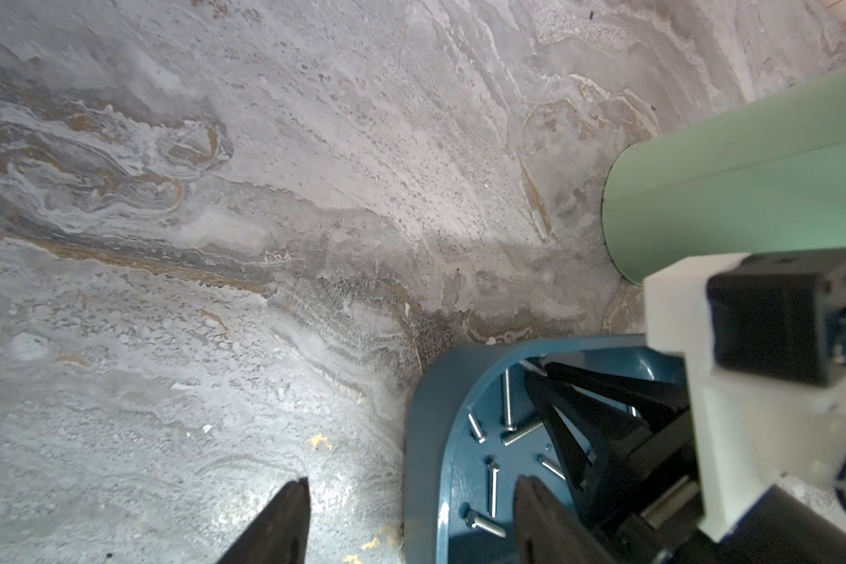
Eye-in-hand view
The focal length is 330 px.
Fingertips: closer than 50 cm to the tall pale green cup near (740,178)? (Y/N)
Y
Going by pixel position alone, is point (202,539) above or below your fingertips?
below
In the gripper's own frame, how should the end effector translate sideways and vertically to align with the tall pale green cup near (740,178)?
right 16.7 cm, up 6.5 cm
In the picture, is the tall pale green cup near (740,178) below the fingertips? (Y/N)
N
